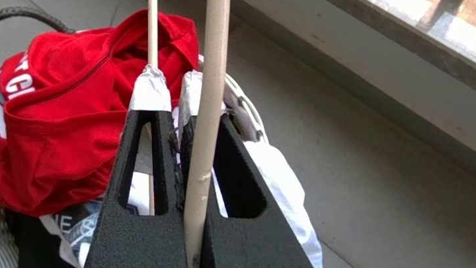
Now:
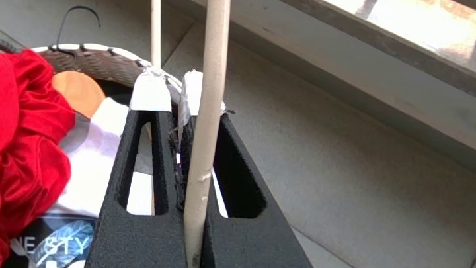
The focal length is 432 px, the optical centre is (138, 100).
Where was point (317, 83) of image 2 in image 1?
[361, 96]
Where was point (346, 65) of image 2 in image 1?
[397, 81]
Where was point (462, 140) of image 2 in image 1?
out of view
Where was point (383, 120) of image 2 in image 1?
[427, 142]
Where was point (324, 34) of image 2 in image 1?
[380, 47]
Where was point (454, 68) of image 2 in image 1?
out of view
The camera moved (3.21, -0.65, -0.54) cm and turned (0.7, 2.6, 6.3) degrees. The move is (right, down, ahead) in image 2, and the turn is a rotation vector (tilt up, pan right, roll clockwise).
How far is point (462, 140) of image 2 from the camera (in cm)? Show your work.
Same point in image 1: out of view, so can't triangulate
Estimated depth ≈ 62.4 cm
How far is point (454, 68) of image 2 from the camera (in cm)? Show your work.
Same point in image 1: out of view, so can't triangulate
Estimated depth ≈ 47.7 cm
